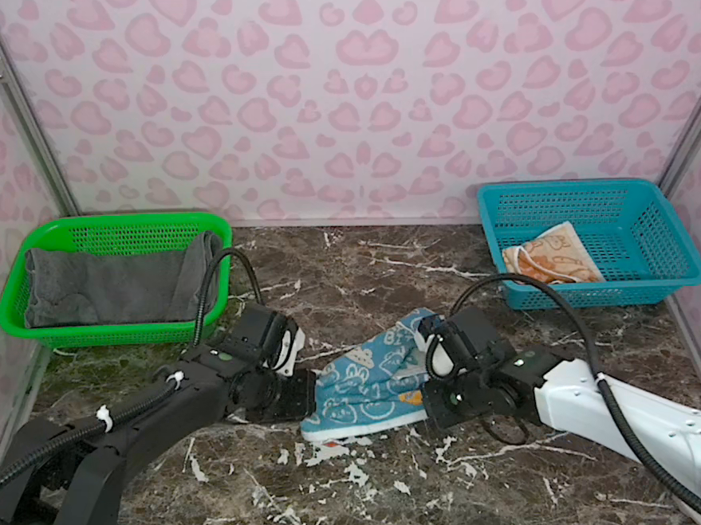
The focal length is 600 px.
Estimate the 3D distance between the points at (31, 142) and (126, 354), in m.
0.42
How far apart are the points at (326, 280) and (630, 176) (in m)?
0.64
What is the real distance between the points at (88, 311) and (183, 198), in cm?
31.4
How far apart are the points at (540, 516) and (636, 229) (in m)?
0.62
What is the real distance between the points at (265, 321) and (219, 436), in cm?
30.5
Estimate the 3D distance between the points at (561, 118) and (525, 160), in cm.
10.7
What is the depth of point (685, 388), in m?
0.99
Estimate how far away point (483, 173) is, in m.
1.18
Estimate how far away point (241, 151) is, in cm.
113.6
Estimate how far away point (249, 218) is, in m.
1.26
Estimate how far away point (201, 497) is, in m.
0.88
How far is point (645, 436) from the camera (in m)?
0.52
